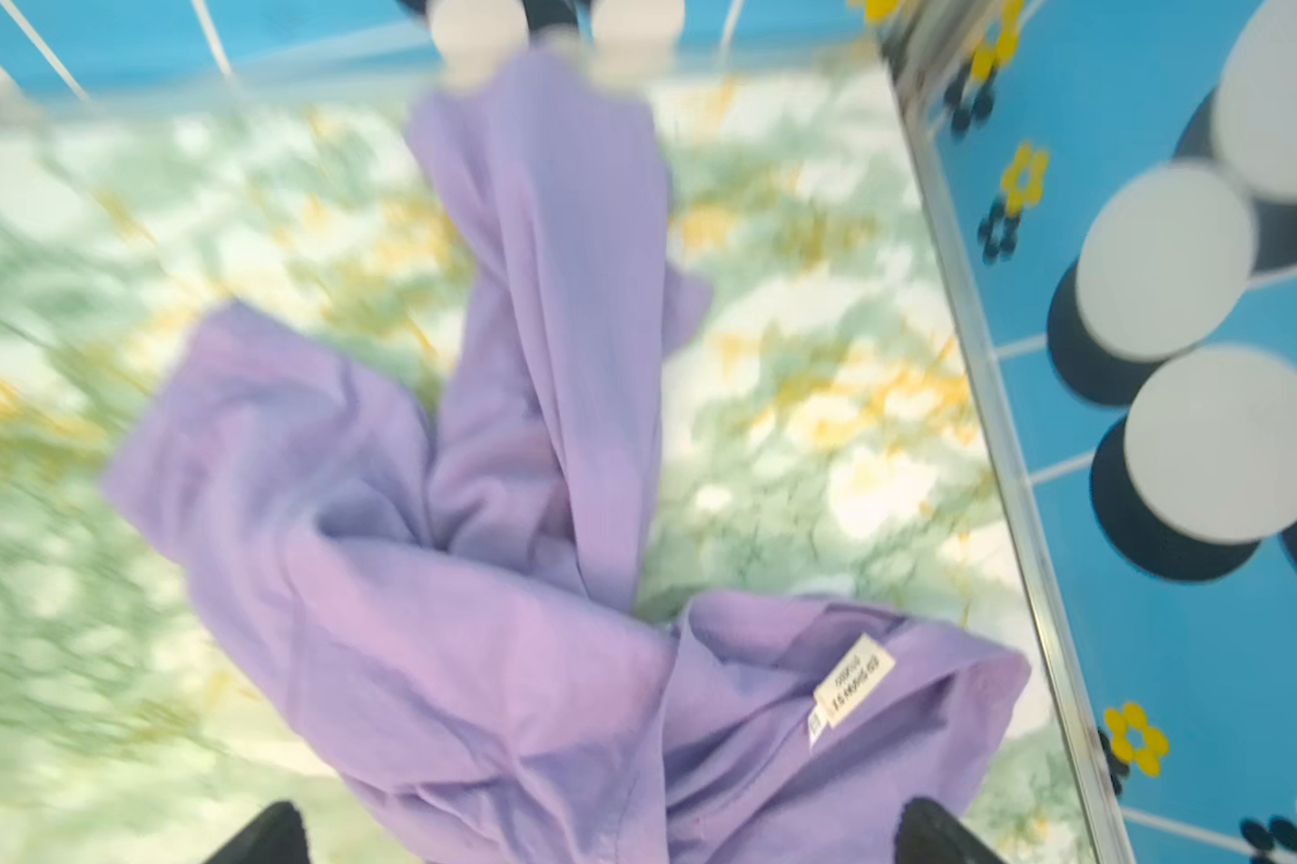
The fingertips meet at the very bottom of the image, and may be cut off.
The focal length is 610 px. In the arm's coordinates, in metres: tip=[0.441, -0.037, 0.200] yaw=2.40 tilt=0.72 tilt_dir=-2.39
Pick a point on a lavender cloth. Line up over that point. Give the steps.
Lavender cloth: at (594, 770)
Where the gripper would land: (562, 724)
Offset right in the picture ≈ 0.012 m
Offset up in the picture ≈ -0.016 m
Picture right, in the arm's axes = (cos(yaw), sin(yaw)) = (cos(2.40), sin(2.40)) = (-0.737, 0.675)
Picture up, in the arm's axes = (-sin(yaw), cos(yaw)) = (-0.675, -0.737)
Move = offset right × picture right + offset up × picture up = 0.012 × (-0.737, 0.675) + (-0.016) × (-0.675, -0.737) = (0.002, 0.020) m
New position = tip + move = (0.441, -0.037) + (0.002, 0.020) = (0.443, -0.017) m
Length of the move = √(0.002² + 0.020²) = 0.02010 m
Lined up already (within 0.02 m)? 0.02010 ≥ 0.02, so no
